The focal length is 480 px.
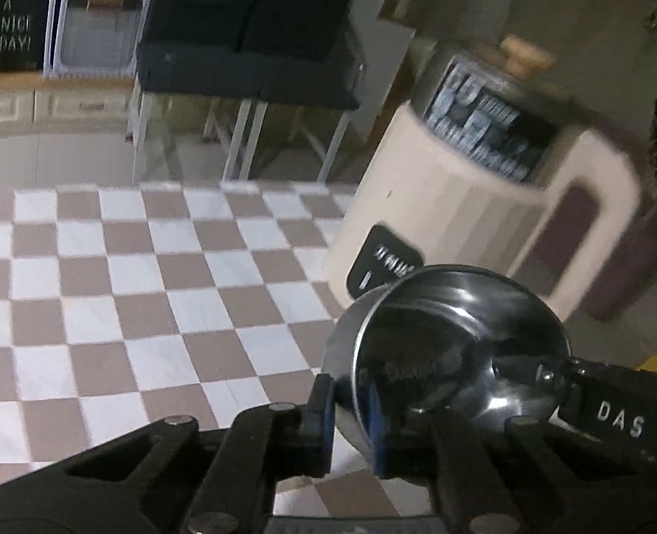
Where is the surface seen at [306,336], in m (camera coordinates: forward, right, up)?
(0.338, -0.016, -0.049)

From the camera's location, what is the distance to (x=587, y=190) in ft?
0.928

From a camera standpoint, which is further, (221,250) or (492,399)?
(221,250)

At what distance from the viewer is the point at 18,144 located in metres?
1.516

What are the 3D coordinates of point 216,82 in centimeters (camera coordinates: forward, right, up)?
(149.2, -38.0, 61.7)

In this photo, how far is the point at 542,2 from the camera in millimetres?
2120

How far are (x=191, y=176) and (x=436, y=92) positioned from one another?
1.552 meters

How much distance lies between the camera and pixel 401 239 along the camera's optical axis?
1.054 ft

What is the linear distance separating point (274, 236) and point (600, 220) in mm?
261

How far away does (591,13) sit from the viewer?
1.866 meters

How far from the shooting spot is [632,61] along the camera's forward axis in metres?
1.721

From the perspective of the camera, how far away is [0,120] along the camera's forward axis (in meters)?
1.461

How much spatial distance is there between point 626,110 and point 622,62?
233 millimetres

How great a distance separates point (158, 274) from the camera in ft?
1.095

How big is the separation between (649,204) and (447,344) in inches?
65.08

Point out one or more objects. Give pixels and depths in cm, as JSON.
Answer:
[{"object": "checked tablecloth", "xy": [36, 308], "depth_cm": 27.5}, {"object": "dark chairs", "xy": [247, 65], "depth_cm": 163.1}, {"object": "shiny steel bowl", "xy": [458, 346], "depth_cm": 20.6}]

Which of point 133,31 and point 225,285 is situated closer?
point 225,285

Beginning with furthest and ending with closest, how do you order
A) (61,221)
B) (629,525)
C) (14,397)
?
(61,221)
(14,397)
(629,525)
